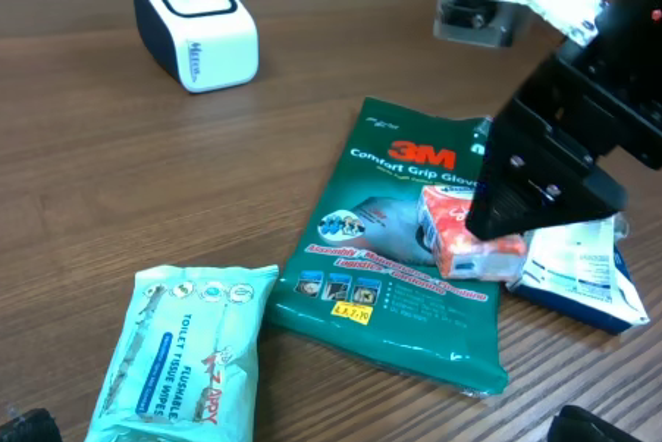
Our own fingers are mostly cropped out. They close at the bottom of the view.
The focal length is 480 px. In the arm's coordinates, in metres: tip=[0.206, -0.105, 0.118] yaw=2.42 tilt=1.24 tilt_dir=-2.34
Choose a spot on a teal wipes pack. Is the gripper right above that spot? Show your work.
Teal wipes pack: pixel (182, 373)
Going straight down, the gripper lands: below the image
Error right in the image ~ -0.043 m
Error up in the image ~ 0.071 m
Image right, in the arm's axes = (cos(yaw), sin(yaw)) = (cos(2.42), sin(2.42)) = (-0.751, 0.661)
Image up, in the arm's axes = (-sin(yaw), cos(yaw)) = (-0.661, -0.751)
Move = error right * image right + error up * image up = -0.043 * (-0.751, 0.661) + 0.071 * (-0.661, -0.751) = (-0.015, -0.082) m
New position = tip + move = (0.206, -0.105) + (-0.015, -0.082) = (0.191, -0.187) m
Distance to move = sqrt((-0.015)**2 + (-0.082)**2) = 0.083 m
Lined up (within 0.02 m)? 0.083 >= 0.02, so no
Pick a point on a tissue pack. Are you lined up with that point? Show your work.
Tissue pack: pixel (470, 241)
Going straight down, the gripper lands: below the image
Error right in the image ~ 0.112 m
Error up in the image ~ 0.171 m
Image right, in the arm's axes = (cos(yaw), sin(yaw)) = (cos(2.42), sin(2.42)) = (-0.751, 0.661)
Image up, in the arm's axes = (-sin(yaw), cos(yaw)) = (-0.661, -0.751)
Move = error right * image right + error up * image up = 0.112 * (-0.751, 0.661) + 0.171 * (-0.661, -0.751) = (-0.197, -0.054) m
New position = tip + move = (0.206, -0.105) + (-0.197, -0.054) = (0.009, -0.159) m
Distance to move = sqrt((-0.197)**2 + (-0.054)**2) = 0.204 m
Lined up (within 0.02 m)? 0.204 >= 0.02, so no
